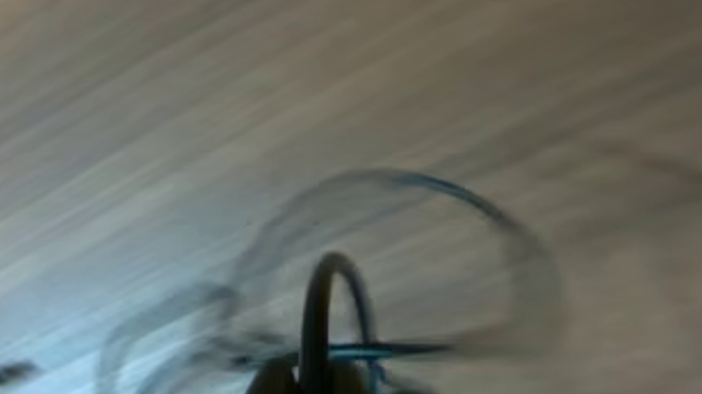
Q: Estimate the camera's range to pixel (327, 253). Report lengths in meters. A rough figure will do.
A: The camera is 0.34 m from pixel (327, 253).
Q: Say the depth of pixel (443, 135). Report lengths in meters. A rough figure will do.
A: About 0.33 m from the camera.
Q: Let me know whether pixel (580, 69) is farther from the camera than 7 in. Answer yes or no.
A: Yes
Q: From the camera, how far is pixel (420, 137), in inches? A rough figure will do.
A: 13 in from the camera.
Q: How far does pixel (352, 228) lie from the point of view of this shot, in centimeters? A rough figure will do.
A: 34 cm.
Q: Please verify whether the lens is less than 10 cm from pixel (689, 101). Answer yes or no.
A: No
